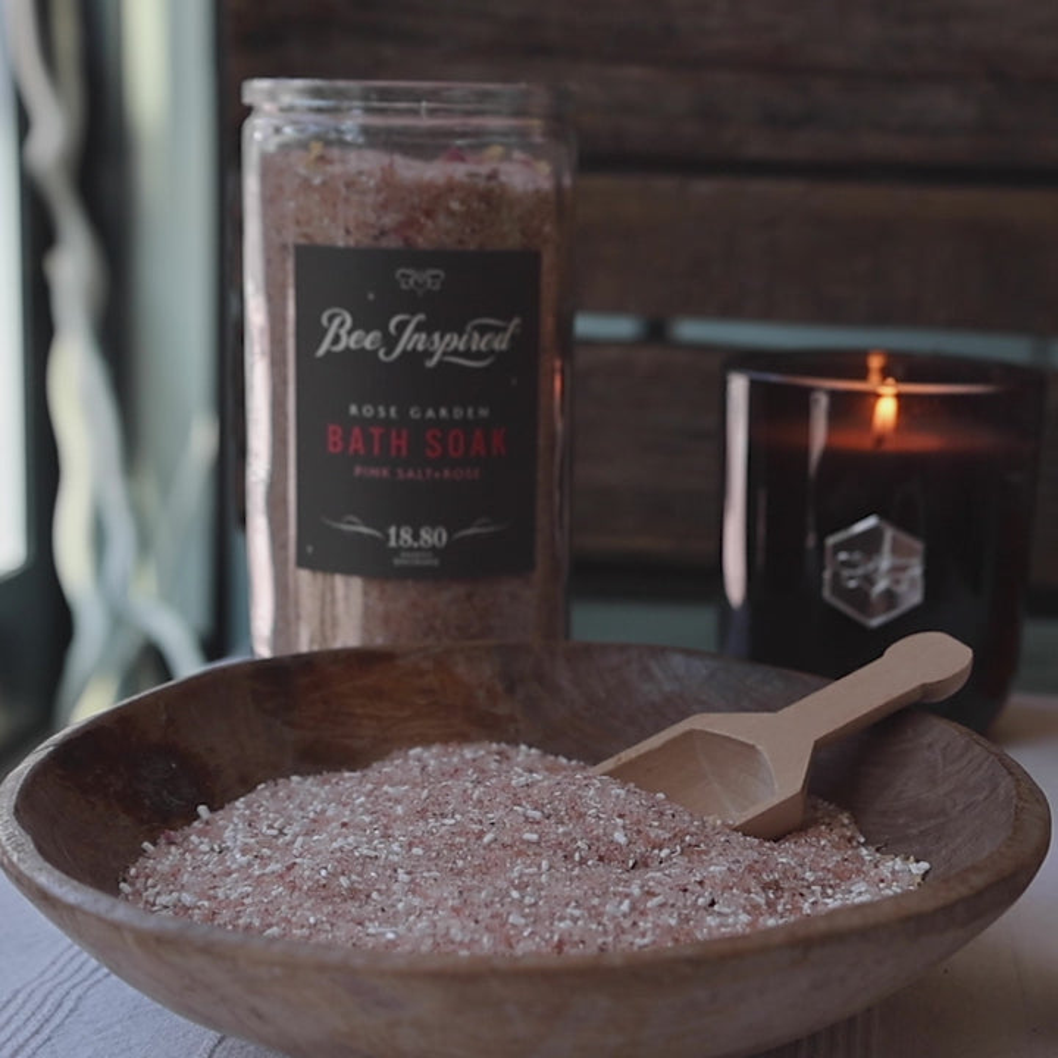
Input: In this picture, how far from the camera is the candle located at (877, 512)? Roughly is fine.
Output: About 61 cm.
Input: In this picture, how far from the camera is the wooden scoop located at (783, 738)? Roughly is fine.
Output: About 52 cm.
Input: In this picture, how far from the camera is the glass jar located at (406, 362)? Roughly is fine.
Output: About 61 cm.
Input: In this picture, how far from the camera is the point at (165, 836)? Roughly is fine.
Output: About 50 cm.
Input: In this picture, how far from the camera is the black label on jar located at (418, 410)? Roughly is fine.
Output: About 61 cm.
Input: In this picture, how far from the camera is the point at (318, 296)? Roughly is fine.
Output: About 61 cm.
